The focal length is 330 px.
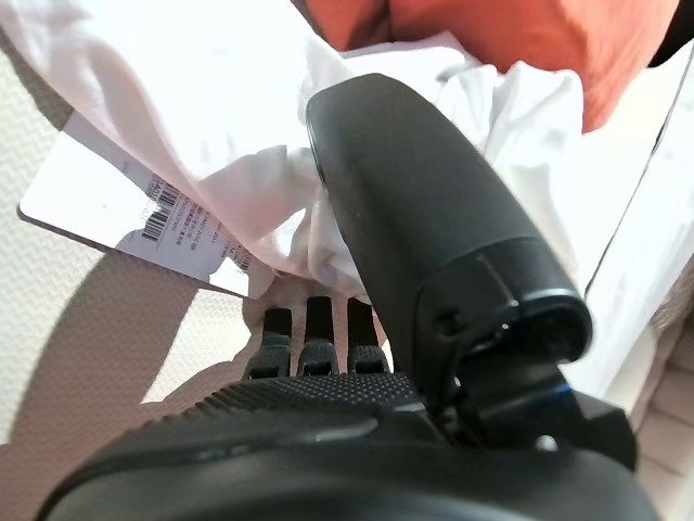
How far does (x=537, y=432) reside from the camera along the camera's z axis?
0.164 ft

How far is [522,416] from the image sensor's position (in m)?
0.05

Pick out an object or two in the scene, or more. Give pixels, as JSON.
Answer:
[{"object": "white tag", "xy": [142, 212]}]

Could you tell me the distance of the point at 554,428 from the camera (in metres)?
0.05
